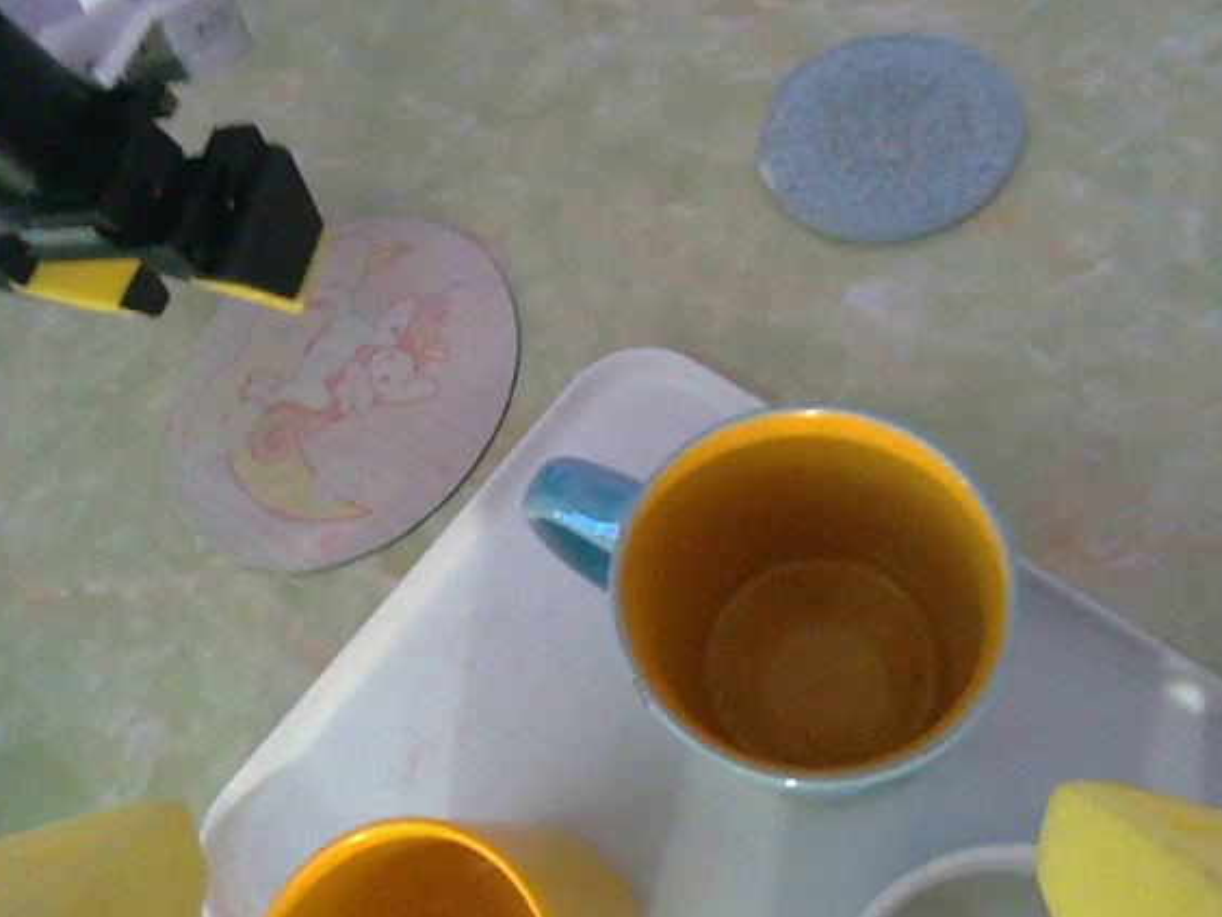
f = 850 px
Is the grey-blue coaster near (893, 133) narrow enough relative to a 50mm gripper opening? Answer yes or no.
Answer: no
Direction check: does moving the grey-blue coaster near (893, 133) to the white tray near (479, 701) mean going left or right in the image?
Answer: left
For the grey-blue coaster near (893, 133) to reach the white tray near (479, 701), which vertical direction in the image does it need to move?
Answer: down
